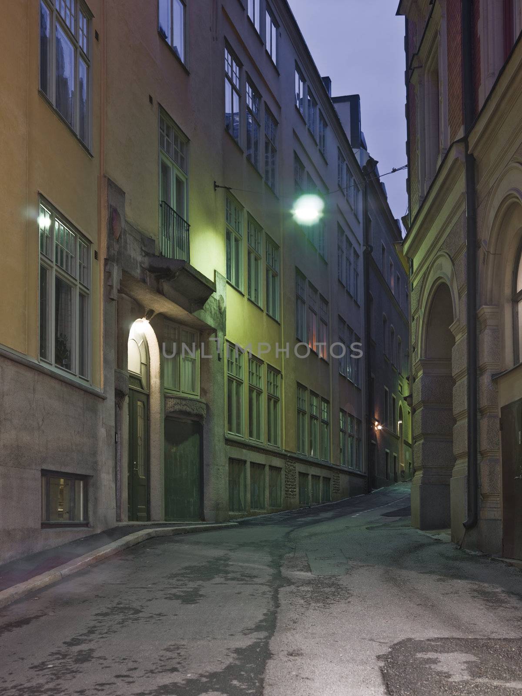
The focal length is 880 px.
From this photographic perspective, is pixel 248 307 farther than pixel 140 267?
Yes

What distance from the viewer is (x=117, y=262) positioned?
14.9m

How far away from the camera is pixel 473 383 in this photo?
13305 mm

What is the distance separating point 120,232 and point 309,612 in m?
9.30

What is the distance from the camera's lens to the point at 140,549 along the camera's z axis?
12047 mm

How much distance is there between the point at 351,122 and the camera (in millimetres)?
47938

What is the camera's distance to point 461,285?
14383 millimetres

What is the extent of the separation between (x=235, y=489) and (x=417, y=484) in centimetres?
550

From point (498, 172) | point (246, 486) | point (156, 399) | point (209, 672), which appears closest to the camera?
point (209, 672)

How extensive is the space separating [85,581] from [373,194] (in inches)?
1552

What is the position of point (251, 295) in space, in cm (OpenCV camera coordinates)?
(-27, -146, 2420)

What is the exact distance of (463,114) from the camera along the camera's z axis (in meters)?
14.2

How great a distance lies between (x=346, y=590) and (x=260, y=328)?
54.1 ft

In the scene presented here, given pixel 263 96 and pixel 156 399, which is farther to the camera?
pixel 263 96

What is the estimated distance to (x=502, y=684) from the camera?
16.2ft

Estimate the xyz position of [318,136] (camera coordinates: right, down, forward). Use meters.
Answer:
(2.22, -8.21, 34.19)

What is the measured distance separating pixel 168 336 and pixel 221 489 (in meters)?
3.95

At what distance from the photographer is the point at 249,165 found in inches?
952

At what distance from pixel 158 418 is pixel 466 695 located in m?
13.7

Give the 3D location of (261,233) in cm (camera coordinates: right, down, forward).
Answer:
(1, -331, 2542)

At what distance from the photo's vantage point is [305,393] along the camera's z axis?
98.8 feet

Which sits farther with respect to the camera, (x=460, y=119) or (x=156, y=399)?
(x=156, y=399)

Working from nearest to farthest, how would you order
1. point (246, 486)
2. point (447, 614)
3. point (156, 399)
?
1. point (447, 614)
2. point (156, 399)
3. point (246, 486)
